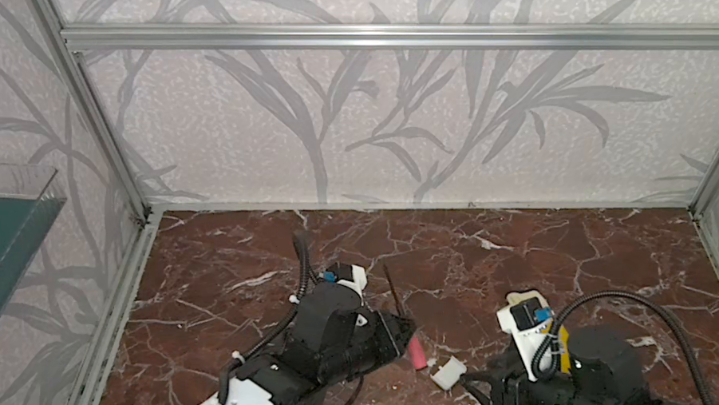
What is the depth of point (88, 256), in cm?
110.8
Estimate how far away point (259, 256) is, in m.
1.171
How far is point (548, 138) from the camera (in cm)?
116.8
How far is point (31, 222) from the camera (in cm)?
72.3
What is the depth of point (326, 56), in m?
1.030
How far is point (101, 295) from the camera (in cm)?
115.2
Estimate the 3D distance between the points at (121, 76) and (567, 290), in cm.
90.5
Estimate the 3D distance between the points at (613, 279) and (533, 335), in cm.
51.1
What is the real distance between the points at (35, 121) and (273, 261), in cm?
46.2
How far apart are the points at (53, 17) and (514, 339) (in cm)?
86.5
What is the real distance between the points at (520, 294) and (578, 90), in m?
0.390
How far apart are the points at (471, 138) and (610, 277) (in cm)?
38.5
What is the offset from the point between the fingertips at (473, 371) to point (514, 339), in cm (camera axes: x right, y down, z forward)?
3.8, -5.4, -8.4
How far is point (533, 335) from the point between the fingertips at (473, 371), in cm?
12.1
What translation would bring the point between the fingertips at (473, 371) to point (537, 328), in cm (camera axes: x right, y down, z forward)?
6.3, -6.8, -9.5
